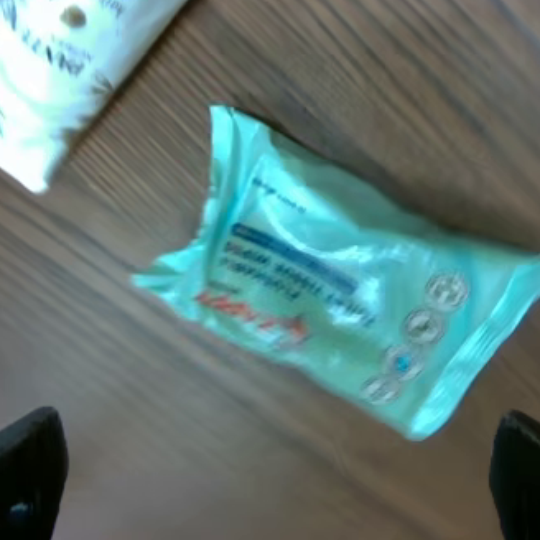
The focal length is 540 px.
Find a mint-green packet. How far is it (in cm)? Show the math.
Location: (372, 300)
Edge pixels: (202, 218), (491, 353)
Size in the image = sqrt((491 - 202)^2 + (353 - 218)^2) = 319 px
Real size ≈ 11.3 cm
Depth = focal length * real size / size in the image = 540 * 11.3 / 319 = 19.1 cm
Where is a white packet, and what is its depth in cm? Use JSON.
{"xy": [13, 63], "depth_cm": 17.7}
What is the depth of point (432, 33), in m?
0.182
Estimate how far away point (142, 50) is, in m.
0.190
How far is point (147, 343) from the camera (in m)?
0.241
